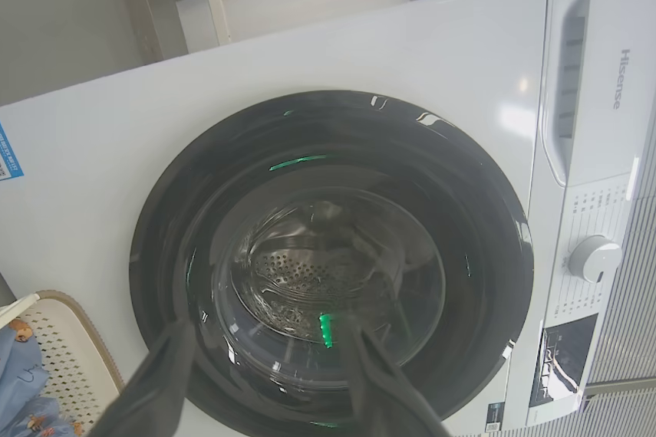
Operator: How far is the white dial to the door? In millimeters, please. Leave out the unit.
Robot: 477
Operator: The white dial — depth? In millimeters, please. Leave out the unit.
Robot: 412
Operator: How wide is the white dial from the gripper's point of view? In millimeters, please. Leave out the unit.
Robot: 54
